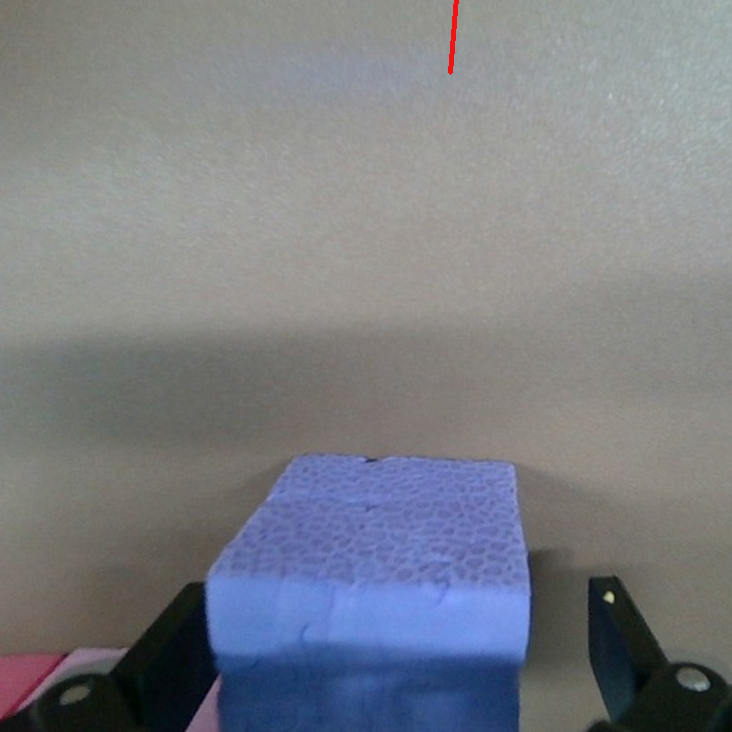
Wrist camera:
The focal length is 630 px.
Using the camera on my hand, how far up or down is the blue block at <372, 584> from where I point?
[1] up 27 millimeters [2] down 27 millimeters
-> 1
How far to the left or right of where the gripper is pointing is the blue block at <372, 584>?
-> Left 3 millimeters.
